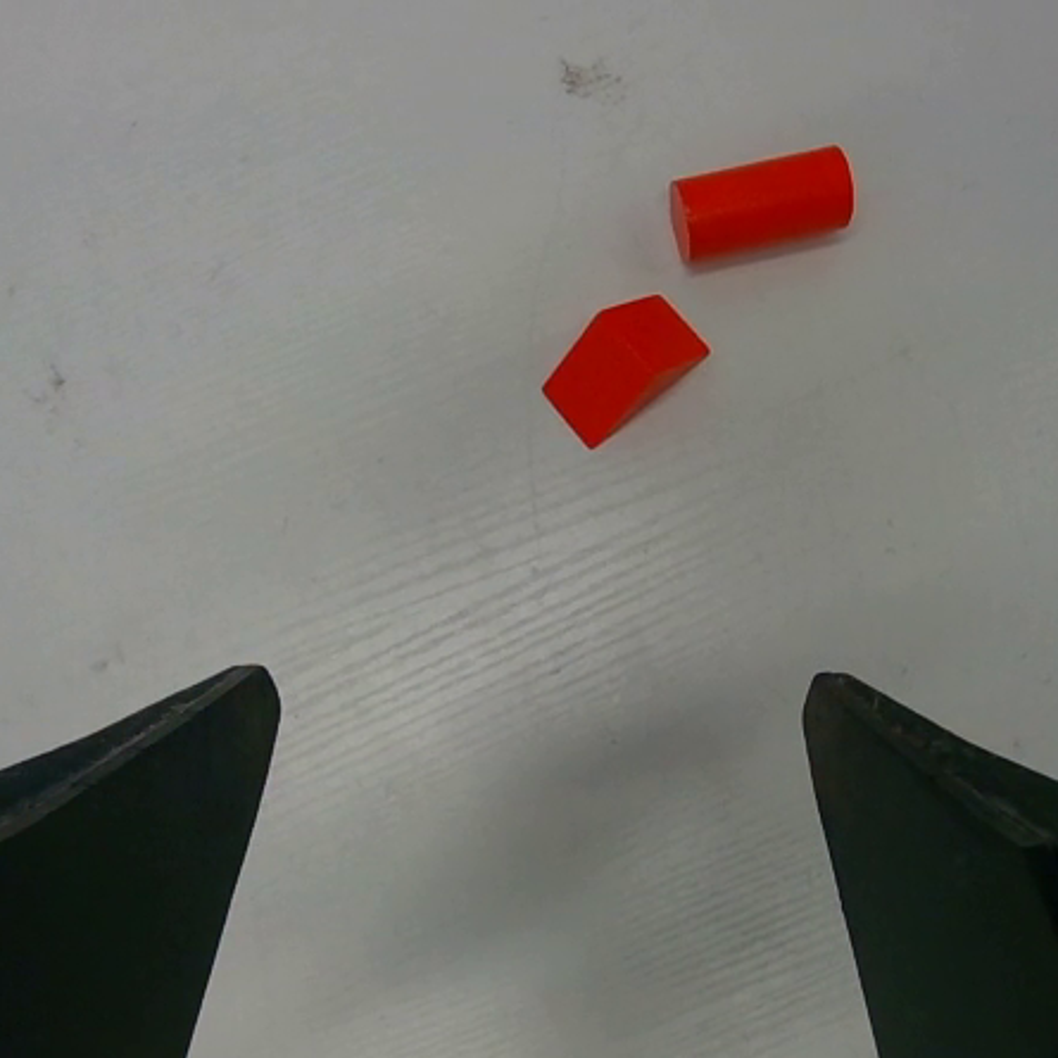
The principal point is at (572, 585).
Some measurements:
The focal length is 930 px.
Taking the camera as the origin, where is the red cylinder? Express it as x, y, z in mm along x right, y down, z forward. (55, -110, 268)
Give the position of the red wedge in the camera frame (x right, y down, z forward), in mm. (15, -61, 264)
